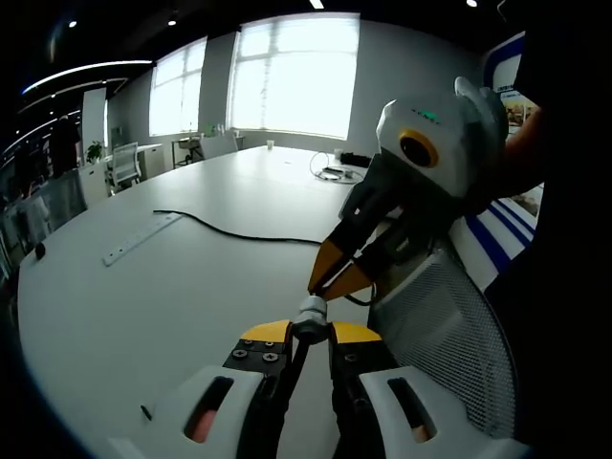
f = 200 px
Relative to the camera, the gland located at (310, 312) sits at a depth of 0.12m.
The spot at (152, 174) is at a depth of 2.61m.
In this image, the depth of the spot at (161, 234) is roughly 0.45m.
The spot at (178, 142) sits 2.51m from the camera.
